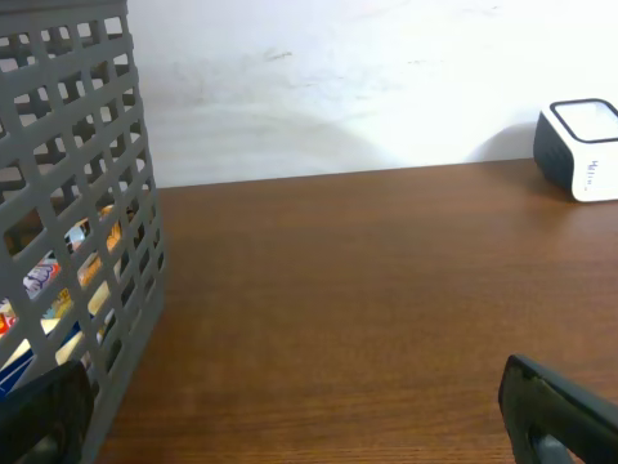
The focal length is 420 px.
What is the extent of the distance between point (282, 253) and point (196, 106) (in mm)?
274

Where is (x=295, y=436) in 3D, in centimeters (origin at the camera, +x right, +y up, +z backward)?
(-0.9, -13.1, -26.8)

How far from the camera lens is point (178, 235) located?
506 millimetres

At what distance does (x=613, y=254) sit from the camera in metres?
0.404

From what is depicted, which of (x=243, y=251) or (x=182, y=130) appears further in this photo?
(x=182, y=130)

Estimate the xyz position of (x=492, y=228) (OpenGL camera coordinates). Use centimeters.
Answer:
(20.0, 0.4, -46.0)

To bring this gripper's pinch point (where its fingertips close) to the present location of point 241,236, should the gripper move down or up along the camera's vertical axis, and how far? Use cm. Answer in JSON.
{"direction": "up", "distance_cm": 2.9}

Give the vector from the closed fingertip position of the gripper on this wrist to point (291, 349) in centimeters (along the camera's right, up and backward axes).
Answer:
(-1.1, -6.0, -23.7)

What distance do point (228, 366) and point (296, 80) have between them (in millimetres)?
398

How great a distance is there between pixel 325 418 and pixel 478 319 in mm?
155

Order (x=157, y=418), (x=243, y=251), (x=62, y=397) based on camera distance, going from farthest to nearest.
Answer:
(x=243, y=251) > (x=157, y=418) > (x=62, y=397)

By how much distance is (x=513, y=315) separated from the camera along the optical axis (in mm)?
346

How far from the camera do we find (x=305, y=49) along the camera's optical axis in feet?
1.799

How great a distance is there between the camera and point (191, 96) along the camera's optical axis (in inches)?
22.81

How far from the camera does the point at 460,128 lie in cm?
60.1

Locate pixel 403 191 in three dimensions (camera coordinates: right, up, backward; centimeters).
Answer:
(12.4, 5.3, -55.5)

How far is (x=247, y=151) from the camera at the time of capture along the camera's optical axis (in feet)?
2.037

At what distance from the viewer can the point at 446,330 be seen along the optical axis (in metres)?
0.337

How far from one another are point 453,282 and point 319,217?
187 millimetres

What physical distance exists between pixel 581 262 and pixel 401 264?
6.59 inches

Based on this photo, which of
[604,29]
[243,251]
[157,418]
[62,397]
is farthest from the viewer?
[604,29]

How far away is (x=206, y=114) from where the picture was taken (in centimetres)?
59.2

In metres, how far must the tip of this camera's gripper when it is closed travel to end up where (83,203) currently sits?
0.188

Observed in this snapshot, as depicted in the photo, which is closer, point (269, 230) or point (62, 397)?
point (62, 397)

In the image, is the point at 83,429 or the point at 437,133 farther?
the point at 437,133

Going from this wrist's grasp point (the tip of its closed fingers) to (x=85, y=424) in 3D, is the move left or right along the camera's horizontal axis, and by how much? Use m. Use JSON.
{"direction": "left", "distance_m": 0.047}

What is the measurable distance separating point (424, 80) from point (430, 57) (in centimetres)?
3.0
